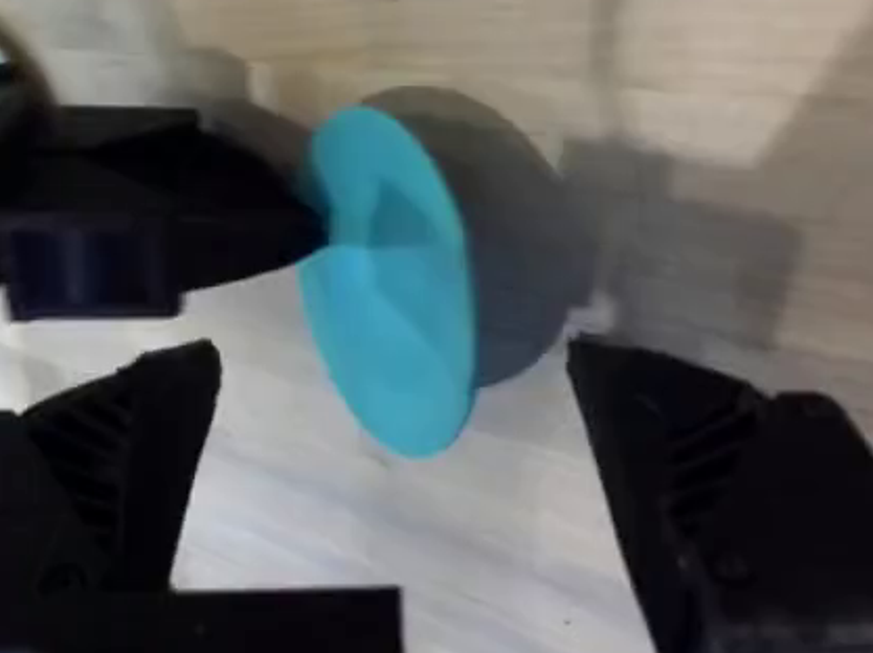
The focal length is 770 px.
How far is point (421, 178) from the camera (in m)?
0.215
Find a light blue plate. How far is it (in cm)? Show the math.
Pixel: (386, 283)
Edges: (361, 106), (411, 454)
Size in pixels = √((411 - 361)² + (454 - 106)²) = 352 px
Physical size ≈ 11.1 cm
Depth = focal length × physical size / size in pixels = 770 × 11.1 / 352 = 24.3 cm
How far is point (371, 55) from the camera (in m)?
0.247
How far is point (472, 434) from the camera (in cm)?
29.5
